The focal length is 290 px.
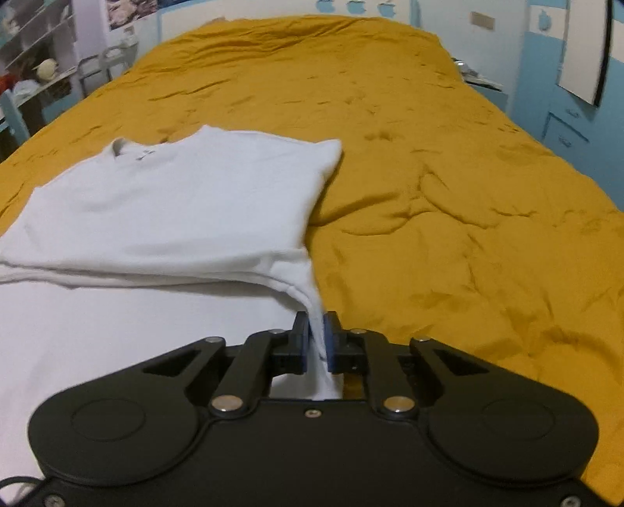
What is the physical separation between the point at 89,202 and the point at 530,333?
0.42m

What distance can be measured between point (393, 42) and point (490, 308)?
48.95 inches

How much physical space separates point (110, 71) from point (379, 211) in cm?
175.2

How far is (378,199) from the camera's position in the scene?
0.766ft

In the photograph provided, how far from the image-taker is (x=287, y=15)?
3.628 feet

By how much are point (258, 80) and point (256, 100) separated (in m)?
0.23

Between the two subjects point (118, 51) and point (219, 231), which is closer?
point (219, 231)

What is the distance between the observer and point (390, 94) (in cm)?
50.2

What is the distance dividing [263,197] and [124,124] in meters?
0.51

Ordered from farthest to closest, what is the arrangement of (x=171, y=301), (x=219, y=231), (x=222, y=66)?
(x=222, y=66), (x=219, y=231), (x=171, y=301)

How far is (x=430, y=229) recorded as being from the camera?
20.7 centimetres

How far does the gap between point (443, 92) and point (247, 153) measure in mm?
574

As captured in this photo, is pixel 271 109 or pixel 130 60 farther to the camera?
pixel 130 60

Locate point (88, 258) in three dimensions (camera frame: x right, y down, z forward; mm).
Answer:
(-177, 3, 175)

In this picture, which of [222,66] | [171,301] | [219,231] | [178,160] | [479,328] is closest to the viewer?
[479,328]

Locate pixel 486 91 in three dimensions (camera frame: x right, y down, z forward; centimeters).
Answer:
(80.2, -76.1, 101.7)

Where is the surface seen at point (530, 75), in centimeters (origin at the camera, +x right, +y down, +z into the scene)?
(123.6, -102.7, 105.9)

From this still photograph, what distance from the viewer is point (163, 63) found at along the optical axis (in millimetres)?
915

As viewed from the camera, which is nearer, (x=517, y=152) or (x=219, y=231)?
(x=219, y=231)

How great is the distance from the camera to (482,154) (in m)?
0.32

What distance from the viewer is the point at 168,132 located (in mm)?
400

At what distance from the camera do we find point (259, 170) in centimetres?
26.1

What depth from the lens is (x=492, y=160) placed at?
306mm
